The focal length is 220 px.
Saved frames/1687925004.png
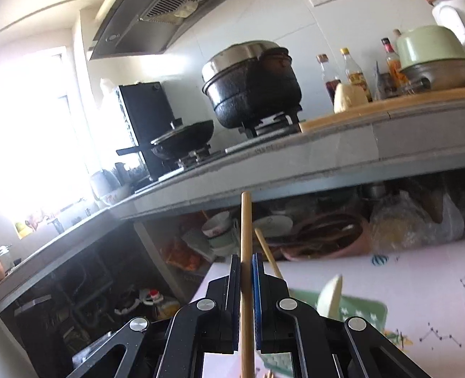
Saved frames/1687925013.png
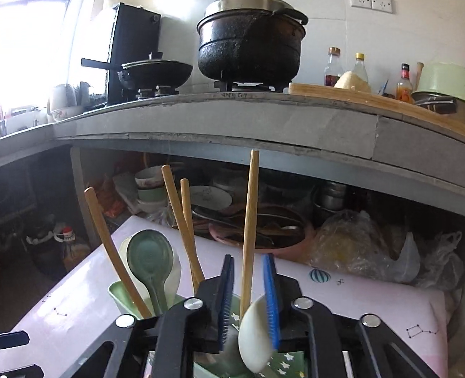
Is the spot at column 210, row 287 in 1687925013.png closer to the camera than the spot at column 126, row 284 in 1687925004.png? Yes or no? yes
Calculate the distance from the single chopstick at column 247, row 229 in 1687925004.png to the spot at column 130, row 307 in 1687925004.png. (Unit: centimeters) 118
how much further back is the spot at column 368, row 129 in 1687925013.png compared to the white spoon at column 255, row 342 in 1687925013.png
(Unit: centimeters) 13
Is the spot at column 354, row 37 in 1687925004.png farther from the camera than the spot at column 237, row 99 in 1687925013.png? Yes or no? yes
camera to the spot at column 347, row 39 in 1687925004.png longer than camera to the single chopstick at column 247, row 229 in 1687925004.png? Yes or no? yes
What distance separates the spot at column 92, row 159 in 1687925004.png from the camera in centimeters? 154
